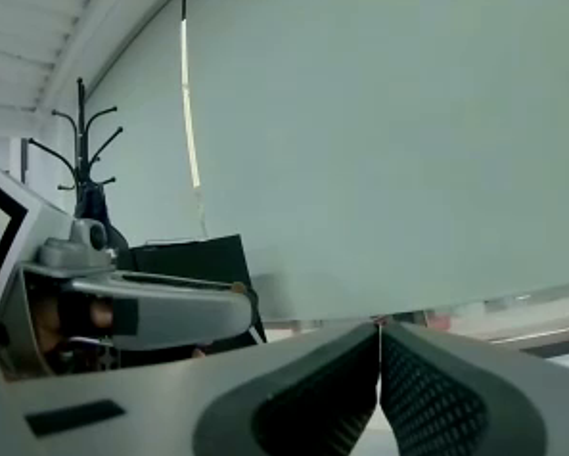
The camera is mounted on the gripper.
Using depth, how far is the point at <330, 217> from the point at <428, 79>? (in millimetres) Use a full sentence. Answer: The Euclidean distance from the point at <330, 217> to the point at <428, 79> measures 538 mm.
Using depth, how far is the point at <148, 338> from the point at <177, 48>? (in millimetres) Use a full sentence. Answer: The Euclidean distance from the point at <148, 338> to the point at <177, 48> measures 1736 mm.
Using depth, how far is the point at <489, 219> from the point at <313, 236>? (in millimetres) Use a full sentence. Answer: The Euclidean distance from the point at <489, 219> to the point at <313, 236> measures 579 mm.
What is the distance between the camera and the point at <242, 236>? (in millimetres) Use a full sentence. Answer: The point at <242, 236> has a depth from the camera of 1241 mm.
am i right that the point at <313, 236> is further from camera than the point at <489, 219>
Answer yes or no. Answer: yes
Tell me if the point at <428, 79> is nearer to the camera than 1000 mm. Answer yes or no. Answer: yes
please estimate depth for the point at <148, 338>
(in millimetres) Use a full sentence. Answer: The z-distance from the camera to the point at <148, 338> is 158 mm.
